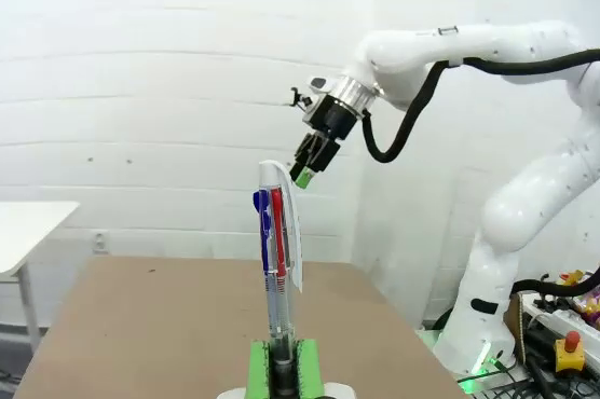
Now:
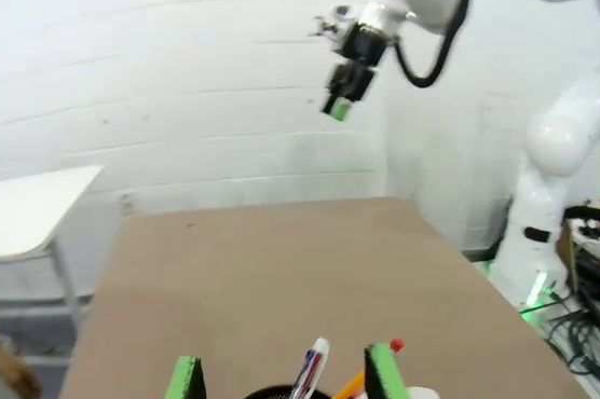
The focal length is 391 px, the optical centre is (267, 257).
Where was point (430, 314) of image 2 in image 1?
[365, 374]
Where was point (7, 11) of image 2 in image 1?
[11, 34]
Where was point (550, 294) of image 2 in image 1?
[495, 364]
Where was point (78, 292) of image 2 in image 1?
[40, 323]
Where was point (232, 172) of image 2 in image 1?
[204, 224]
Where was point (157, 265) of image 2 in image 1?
[116, 304]
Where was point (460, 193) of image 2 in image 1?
[424, 264]
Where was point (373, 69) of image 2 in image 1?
[340, 142]
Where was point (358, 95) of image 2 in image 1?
[322, 166]
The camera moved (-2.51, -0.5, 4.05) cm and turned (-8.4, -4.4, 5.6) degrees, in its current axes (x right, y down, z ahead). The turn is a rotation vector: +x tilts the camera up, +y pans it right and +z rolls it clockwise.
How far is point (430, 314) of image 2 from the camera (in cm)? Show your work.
Match in image 1: (365, 374)
Lens distortion: too large to triangulate
Depth by eye ≈ 47.5 cm
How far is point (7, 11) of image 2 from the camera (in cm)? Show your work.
Match in image 1: (11, 34)
Lens distortion: too large to triangulate
Depth by eye ≈ 111.4 cm
